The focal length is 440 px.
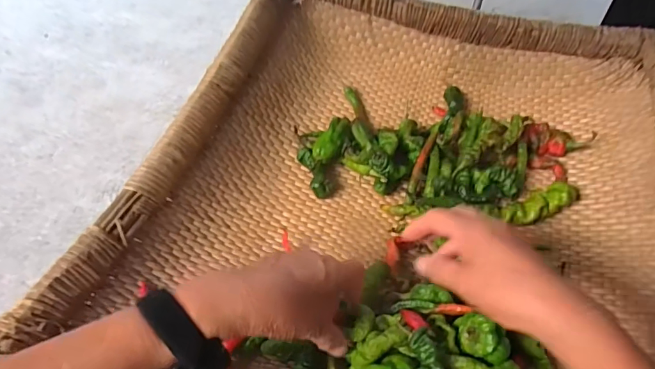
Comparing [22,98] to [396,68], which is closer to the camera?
[396,68]

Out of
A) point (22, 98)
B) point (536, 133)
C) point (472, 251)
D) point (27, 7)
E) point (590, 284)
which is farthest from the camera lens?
point (27, 7)

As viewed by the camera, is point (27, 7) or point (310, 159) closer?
point (310, 159)

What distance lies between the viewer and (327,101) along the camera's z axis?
651mm

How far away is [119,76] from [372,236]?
1299 mm

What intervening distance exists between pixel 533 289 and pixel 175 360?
234 millimetres

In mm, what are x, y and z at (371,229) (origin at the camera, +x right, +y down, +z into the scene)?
(54, 55, 538)

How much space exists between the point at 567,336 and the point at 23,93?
157.5cm

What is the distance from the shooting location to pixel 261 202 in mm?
546

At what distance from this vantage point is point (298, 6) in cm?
64.4

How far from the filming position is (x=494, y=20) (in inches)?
23.37

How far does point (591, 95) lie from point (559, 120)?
55 millimetres

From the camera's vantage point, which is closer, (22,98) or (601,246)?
(601,246)

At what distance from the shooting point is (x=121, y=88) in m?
1.445

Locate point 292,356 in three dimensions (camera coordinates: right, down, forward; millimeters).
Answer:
(-32, 158, 410)

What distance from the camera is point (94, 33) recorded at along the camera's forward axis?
171.4 centimetres

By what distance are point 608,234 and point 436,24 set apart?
13.54 inches

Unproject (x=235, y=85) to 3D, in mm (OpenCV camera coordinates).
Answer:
(-114, -122, 549)

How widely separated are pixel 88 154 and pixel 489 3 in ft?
6.859

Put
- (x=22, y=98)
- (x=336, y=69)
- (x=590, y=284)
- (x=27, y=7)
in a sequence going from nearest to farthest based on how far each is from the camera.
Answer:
(x=590, y=284) → (x=336, y=69) → (x=22, y=98) → (x=27, y=7)

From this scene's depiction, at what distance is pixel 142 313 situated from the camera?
0.285 m

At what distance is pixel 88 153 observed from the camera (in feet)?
4.006

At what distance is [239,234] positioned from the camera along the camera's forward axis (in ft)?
1.689
